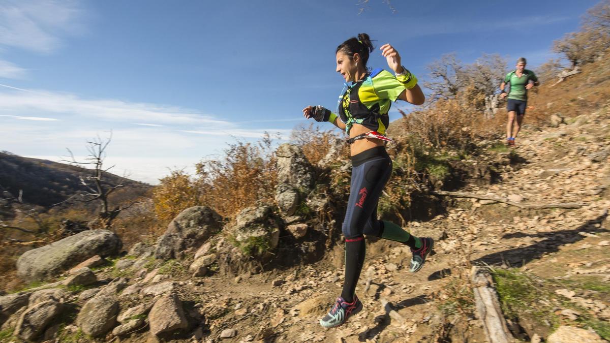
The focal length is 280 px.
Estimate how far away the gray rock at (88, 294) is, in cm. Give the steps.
Edge pixels: (78, 299), (100, 288)
True span ≈ 32.9 cm
Apparent span = √((100 - 78)² + (299 - 288)²) = 25 px
Depth = focal length · true span / apparent span = 280 · 32.9 / 25 = 368.5 cm
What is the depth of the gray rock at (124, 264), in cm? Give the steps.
Edge pixels: (114, 265), (135, 262)
True span ≈ 34.5 cm
Apparent span = √((135 - 114)² + (265 - 262)²) = 21 px
Depth = focal length · true span / apparent span = 280 · 34.5 / 21 = 460.0 cm
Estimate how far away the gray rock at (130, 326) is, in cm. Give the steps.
Edge pixels: (112, 334), (144, 320)
True span ≈ 37.5 cm
Apparent span = √((144 - 112)² + (334 - 320)²) = 35 px
Depth = focal length · true span / apparent span = 280 · 37.5 / 35 = 300.0 cm
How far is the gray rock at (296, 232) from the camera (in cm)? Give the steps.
Edge pixels: (286, 227), (308, 227)
True span ≈ 33.1 cm
Apparent span = 308 - 286 = 22 px
Depth = focal length · true span / apparent span = 280 · 33.1 / 22 = 421.3 cm
